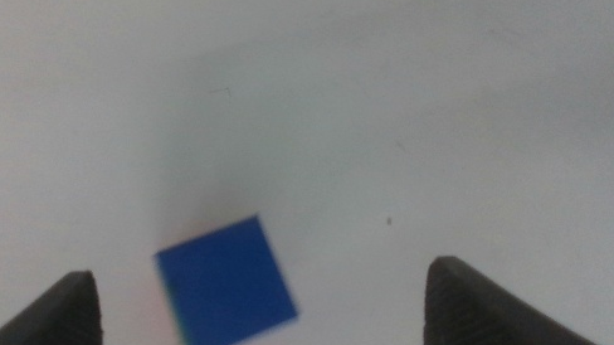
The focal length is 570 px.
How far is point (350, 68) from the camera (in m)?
0.459
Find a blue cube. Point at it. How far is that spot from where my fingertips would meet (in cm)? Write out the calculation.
Where the fingertips would meet: pixel (270, 311), depth ≈ 11.9 cm
Blue cube: pixel (225, 285), depth ≈ 26.8 cm
Ahead = object depth - fingertip depth = 26.8 - 11.9 = 14.9 cm
Right of the fingertips ≈ -1.6 cm
Down from the fingertips ≈ 2.6 cm
Distance = √(ahead² + right² + down²) = √(14.9² + (-1.6)² + 2.6²) = 15.2 cm
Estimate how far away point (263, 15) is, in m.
0.465
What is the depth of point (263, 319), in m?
0.266
